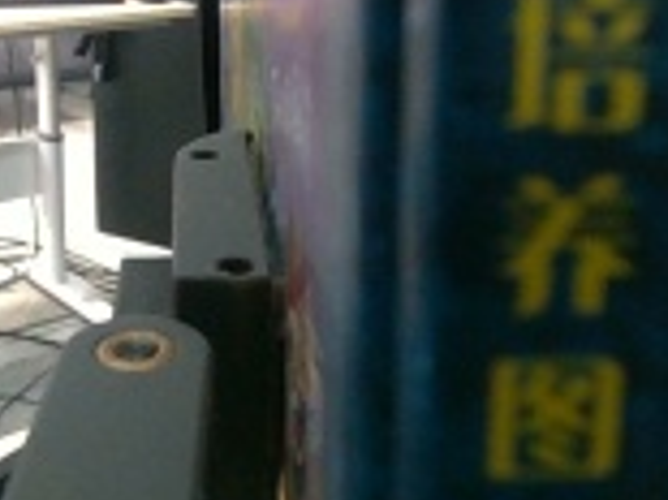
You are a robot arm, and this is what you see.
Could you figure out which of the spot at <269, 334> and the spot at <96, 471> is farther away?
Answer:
the spot at <269, 334>
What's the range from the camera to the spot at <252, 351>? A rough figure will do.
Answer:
approximately 94mm
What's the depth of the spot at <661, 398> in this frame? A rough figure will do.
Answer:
approximately 49mm
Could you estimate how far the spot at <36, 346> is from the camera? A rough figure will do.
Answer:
approximately 1995mm
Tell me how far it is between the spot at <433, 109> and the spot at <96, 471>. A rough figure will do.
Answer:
approximately 36mm
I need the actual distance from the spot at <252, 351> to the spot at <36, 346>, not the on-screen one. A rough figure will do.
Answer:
approximately 2017mm
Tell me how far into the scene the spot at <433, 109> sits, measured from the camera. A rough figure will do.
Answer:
approximately 45mm
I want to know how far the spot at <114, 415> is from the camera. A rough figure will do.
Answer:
approximately 70mm
